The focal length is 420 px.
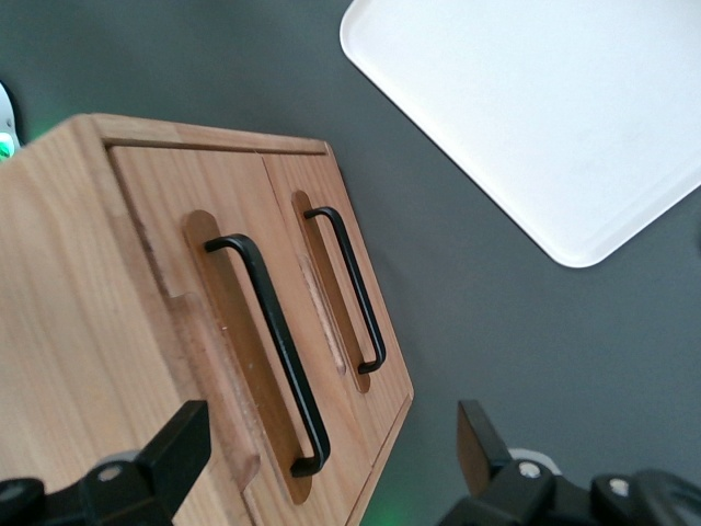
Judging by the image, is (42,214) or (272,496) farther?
(272,496)

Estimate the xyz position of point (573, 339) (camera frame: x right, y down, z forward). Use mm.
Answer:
(241, 84, 464)

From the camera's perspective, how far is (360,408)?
1.334ft

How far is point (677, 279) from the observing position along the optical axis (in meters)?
0.417

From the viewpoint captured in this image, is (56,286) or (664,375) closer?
(56,286)

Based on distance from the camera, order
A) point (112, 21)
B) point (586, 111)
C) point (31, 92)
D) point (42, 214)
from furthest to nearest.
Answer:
point (31, 92) → point (112, 21) → point (586, 111) → point (42, 214)

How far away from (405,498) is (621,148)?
0.517m

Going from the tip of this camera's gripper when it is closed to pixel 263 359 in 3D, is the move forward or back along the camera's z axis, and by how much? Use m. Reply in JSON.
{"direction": "forward", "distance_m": 0.132}

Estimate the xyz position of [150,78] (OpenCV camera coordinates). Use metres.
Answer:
(-0.287, -0.259, 0.585)

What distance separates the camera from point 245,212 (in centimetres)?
32.3

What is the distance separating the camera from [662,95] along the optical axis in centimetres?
38.7

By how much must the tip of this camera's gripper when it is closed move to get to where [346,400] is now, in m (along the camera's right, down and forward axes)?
(0.001, 0.072, 0.231)

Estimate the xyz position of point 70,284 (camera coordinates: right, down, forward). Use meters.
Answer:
(-0.161, 0.012, 0.236)

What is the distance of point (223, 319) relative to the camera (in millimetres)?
265

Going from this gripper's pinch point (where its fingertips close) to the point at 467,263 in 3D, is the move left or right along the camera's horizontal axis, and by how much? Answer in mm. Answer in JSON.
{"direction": "right", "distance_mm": 138}

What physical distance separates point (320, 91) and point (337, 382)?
1.108ft

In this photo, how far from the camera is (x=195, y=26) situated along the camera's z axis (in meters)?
0.543

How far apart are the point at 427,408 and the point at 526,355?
0.146 m

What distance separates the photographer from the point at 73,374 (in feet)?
0.832

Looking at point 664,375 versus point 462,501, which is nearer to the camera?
point 462,501

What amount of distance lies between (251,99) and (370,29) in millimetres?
174

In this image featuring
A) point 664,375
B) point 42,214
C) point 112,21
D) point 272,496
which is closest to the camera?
point 42,214

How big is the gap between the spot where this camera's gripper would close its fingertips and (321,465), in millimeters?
142

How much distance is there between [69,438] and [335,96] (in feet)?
1.370

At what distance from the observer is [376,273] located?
0.532 m

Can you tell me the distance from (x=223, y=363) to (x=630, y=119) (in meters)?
0.422

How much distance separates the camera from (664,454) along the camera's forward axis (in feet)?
1.499
